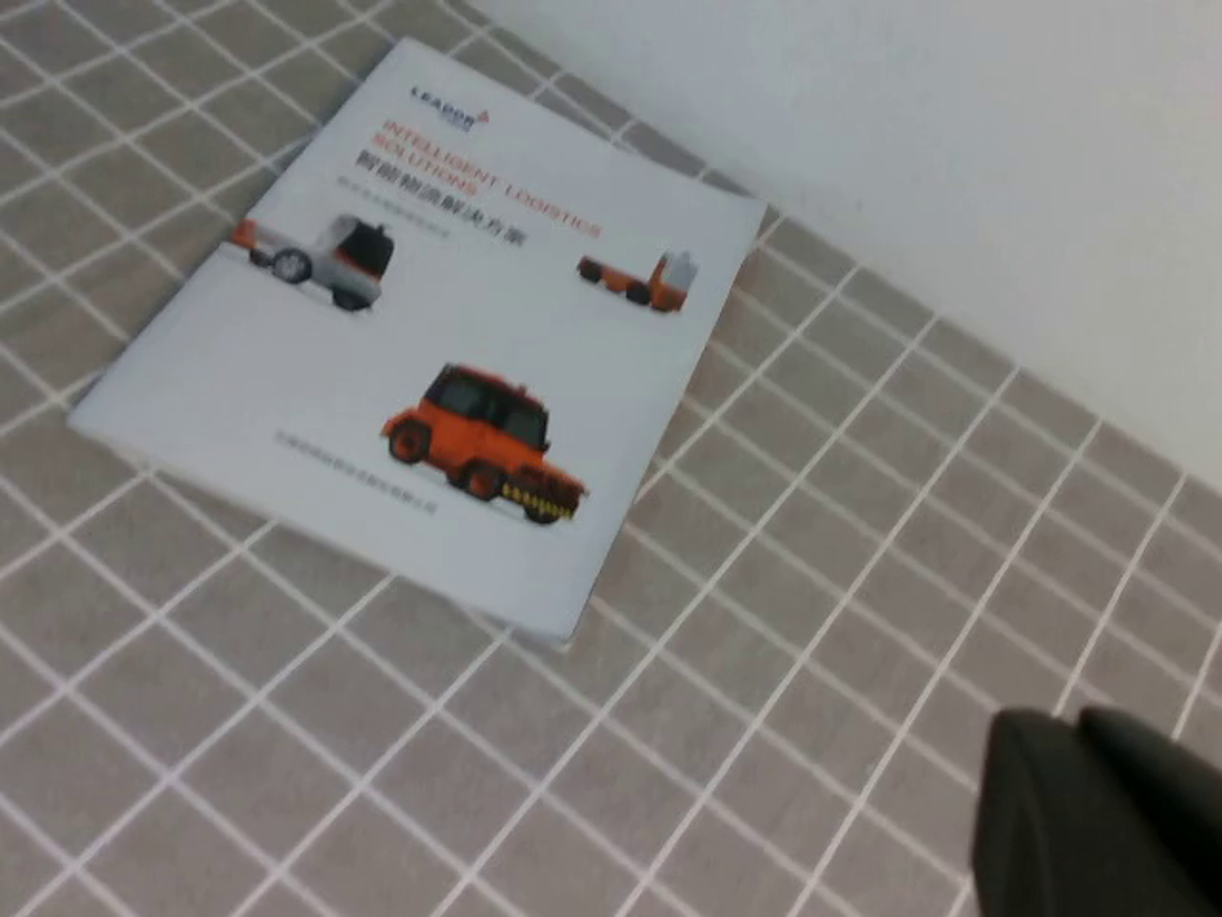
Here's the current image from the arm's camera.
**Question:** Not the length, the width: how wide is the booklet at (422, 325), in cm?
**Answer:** Around 21.1 cm, I'd say.

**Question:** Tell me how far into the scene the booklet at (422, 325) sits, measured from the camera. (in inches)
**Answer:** It's about 20.3 in away.

